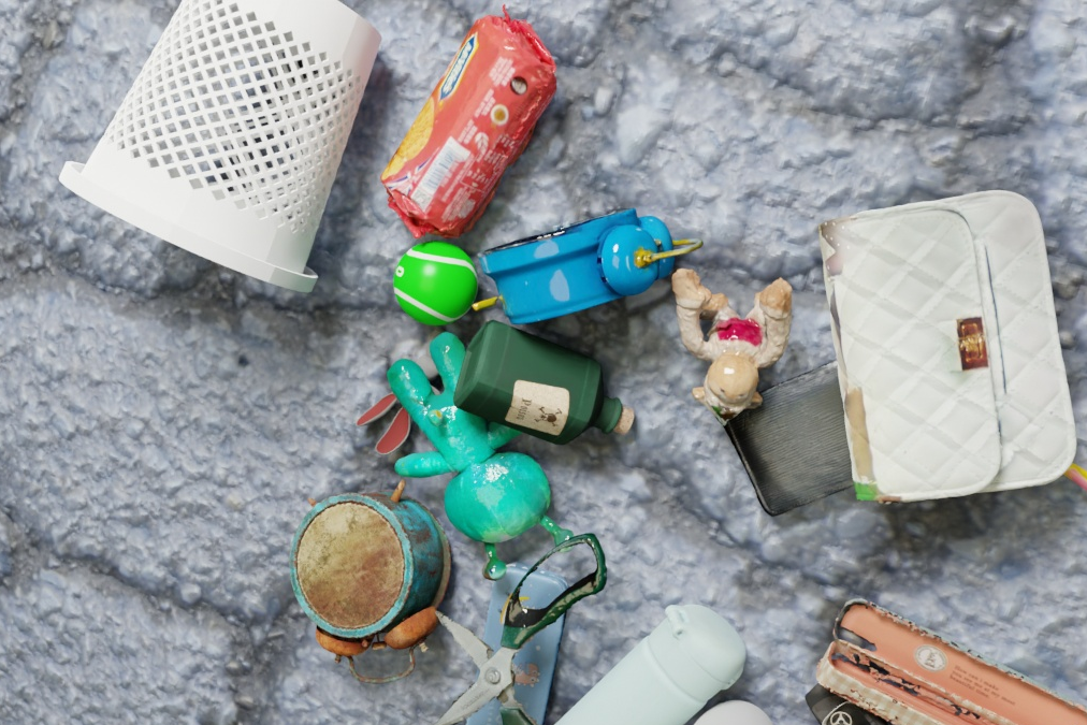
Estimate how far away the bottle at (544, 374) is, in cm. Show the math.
Endpoints: (464, 356), (632, 423)
True size ≈ 13.5 cm
Size in pixels = √((632 - 464)² + (423 - 356)²) = 181 px
Focal length ≈ 990 px
Depth = focal length · true size / size in pixels = 990 · 13.5 / 181 = 73.8 cm
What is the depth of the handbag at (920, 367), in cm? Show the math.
Endpoints: (928, 201), (969, 495)
True size ≈ 19.2 cm
Size in pixels = √((969 - 928)² + (495 - 201)²) = 297 px
Depth = focal length · true size / size in pixels = 990 · 19.2 / 297 = 64.0 cm
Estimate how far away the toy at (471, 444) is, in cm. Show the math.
Endpoints: (433, 339), (561, 543)
True size ≈ 18.7 cm
Size in pixels = √((561 - 433)² + (543 - 339)²) = 241 px
Depth = focal length · true size / size in pixels = 990 · 18.7 / 241 = 76.8 cm
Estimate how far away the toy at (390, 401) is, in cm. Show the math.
Endpoints: (427, 345), (358, 425)
True size ≈ 8.6 cm
Size in pixels = √((427 - 358)² + (425 - 345)²) = 106 px
Depth = focal length · true size / size in pixels = 990 · 8.6 / 106 = 80.3 cm
